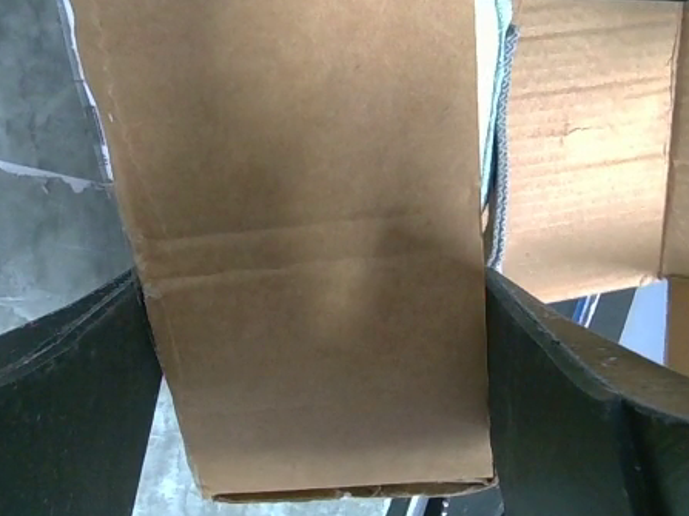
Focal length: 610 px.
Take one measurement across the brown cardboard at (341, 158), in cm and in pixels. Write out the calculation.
True size ≈ 6.8 cm
Edge pixels: (114, 167), (476, 154)
Apparent size = √((476 − 114)² + (167 − 154)²) = 362 px
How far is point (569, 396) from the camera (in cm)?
8.5
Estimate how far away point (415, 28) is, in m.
0.11
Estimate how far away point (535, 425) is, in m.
0.10
